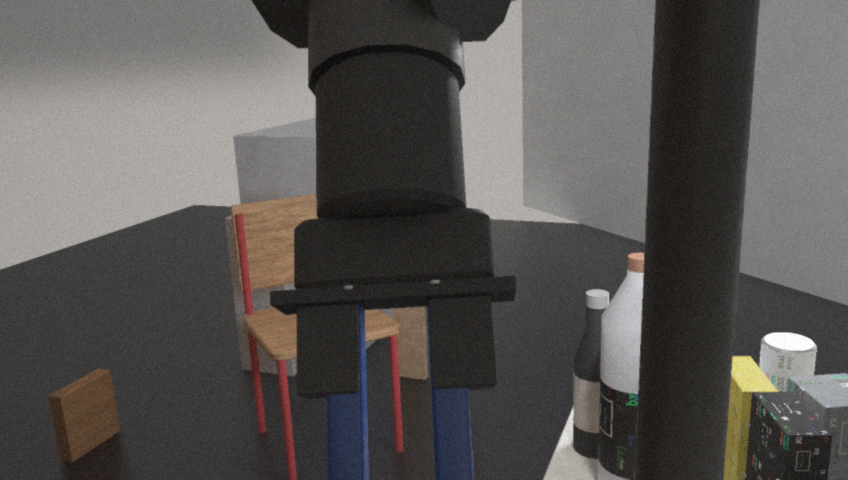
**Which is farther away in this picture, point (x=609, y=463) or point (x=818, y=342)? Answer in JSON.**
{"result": "point (x=818, y=342)"}

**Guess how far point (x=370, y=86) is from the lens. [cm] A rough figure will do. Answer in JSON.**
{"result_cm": 29}

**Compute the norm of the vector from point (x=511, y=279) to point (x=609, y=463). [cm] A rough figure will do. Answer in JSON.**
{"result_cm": 71}

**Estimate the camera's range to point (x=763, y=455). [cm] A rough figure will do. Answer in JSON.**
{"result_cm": 75}

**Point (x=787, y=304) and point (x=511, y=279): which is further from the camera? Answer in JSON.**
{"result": "point (x=787, y=304)"}

